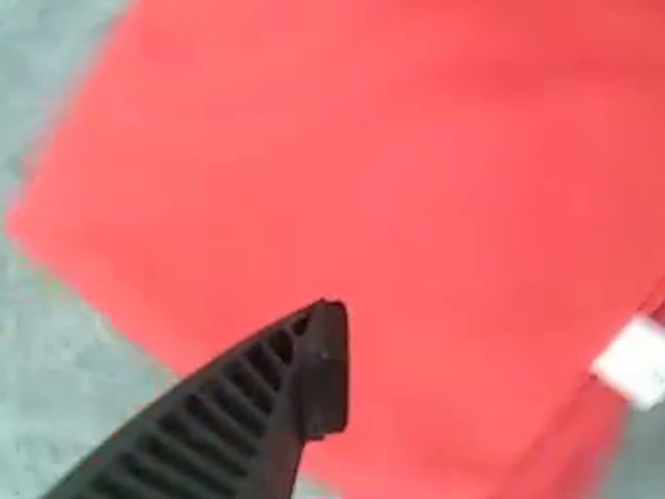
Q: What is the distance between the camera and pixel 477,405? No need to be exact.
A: 22 centimeters
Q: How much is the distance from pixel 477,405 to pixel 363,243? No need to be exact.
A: 5 centimeters
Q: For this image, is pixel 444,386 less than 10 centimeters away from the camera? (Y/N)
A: N
